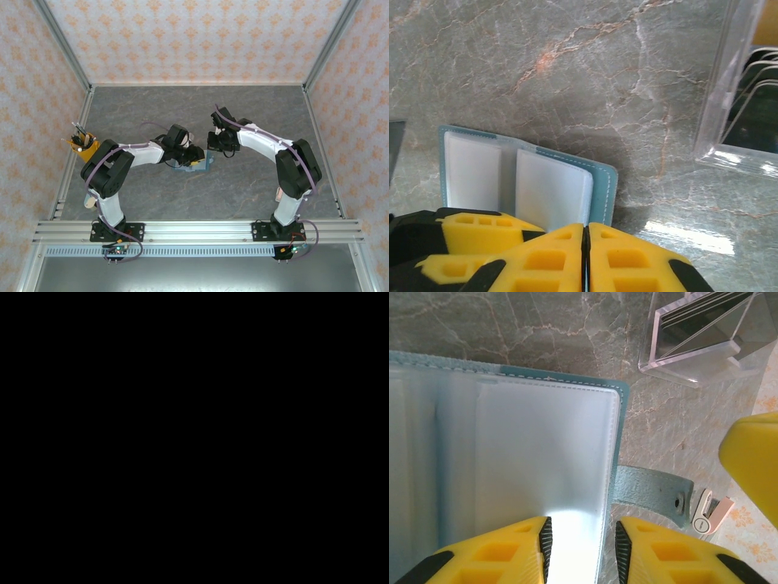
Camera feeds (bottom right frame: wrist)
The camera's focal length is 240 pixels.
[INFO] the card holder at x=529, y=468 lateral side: Left.
